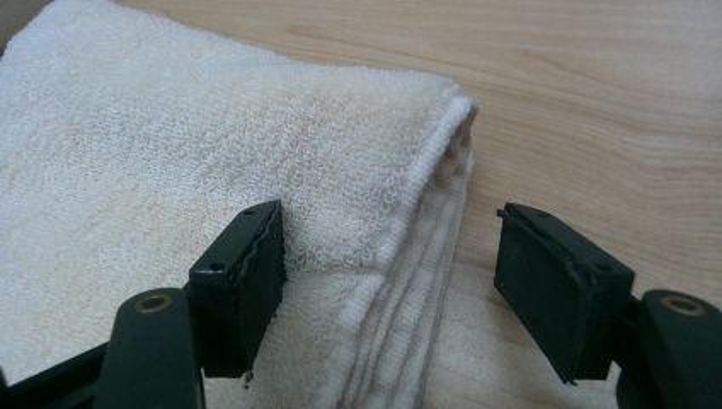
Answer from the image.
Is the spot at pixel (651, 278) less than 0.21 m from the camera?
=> yes
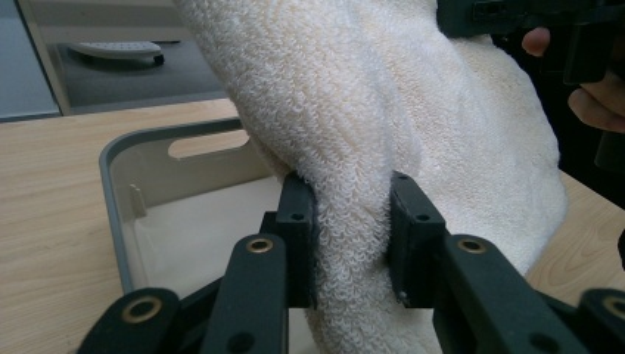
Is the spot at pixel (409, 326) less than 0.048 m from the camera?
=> no
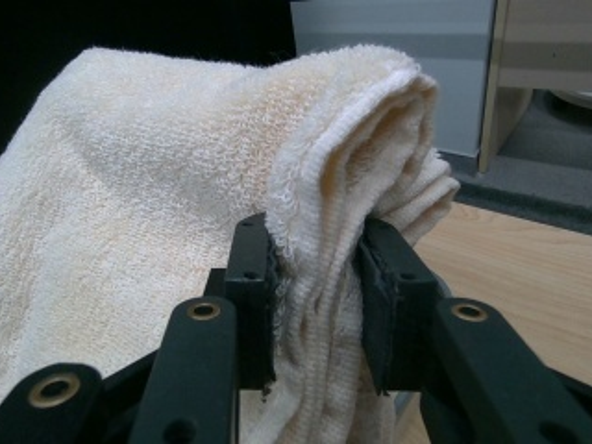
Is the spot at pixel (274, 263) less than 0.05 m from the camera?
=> no
